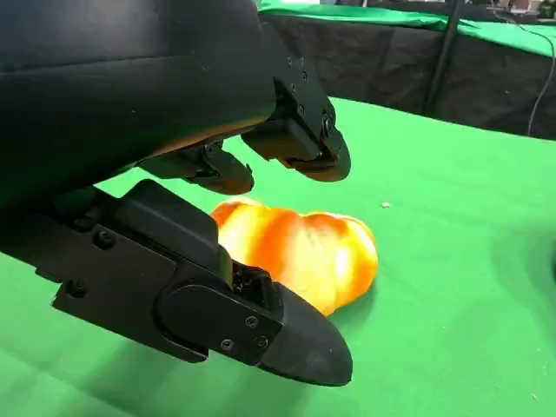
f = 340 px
Measured from the camera, the point at (444, 368) is 0.160 m away.
Relative to the camera, the point at (336, 49) is deeper than the point at (360, 173) by 0.586 m.
The camera's distance to the point at (427, 93) comes out to 0.888 m.
From the lens, the point at (519, 321) is about 0.186 m away.
The depth of the point at (19, 309) is 0.183 m.
The estimated depth of the point at (461, 153) from the camera is 0.391 m.
The direct distance between the point at (336, 49) and the point at (519, 321) works out to 0.889 m.
The actual distance between the point at (427, 93) and the point at (360, 173) is close to 0.685 m.
